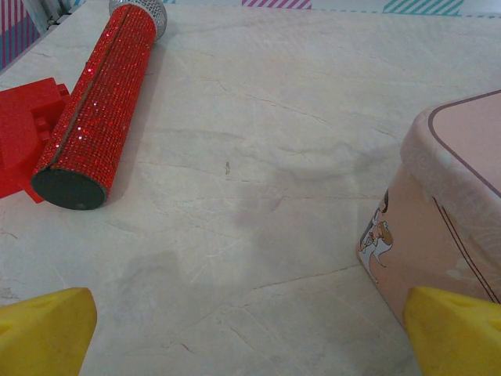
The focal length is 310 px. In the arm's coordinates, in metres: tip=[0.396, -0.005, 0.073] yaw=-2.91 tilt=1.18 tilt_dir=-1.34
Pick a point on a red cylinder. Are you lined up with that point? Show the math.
Red cylinder: at (75, 170)
Where the gripper would land, going straight down: (246, 352)
Offset right in the image ≈ -0.087 m
Offset up in the image ≈ 0.075 m
Image right, in the arm's axes = (cos(yaw), sin(yaw)) = (cos(-2.91), sin(-2.91)) = (-0.973, -0.230)
Image up, in the arm's axes = (-sin(yaw), cos(yaw)) = (0.230, -0.973)
Move = offset right × image right + offset up × image up = -0.087 × (-0.973, -0.230) + 0.075 × (0.230, -0.973) = (0.102, -0.053) m
Goal = tip + move = (0.396, -0.005) + (0.102, -0.053) = (0.498, -0.058) m
Length of the move = √(0.102² + (-0.053)²) = 0.115 m
Lined up (within 0.02 m)? 0.115 ≥ 0.02, so no
